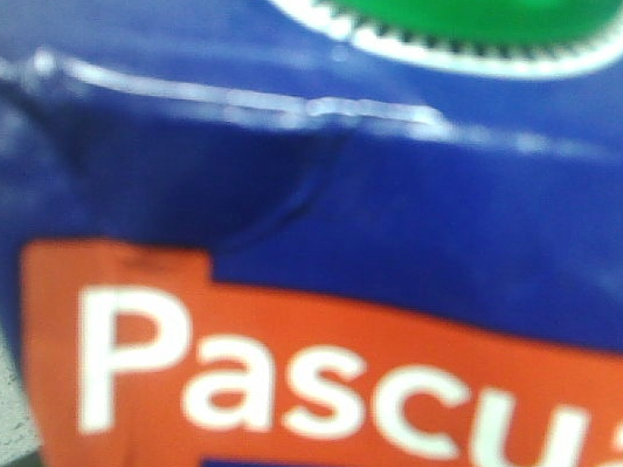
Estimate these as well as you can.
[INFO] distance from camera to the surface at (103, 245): 7 cm
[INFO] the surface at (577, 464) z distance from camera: 7 cm
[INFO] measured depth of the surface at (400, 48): 8 cm
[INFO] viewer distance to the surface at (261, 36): 7 cm
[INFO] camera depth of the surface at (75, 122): 6 cm
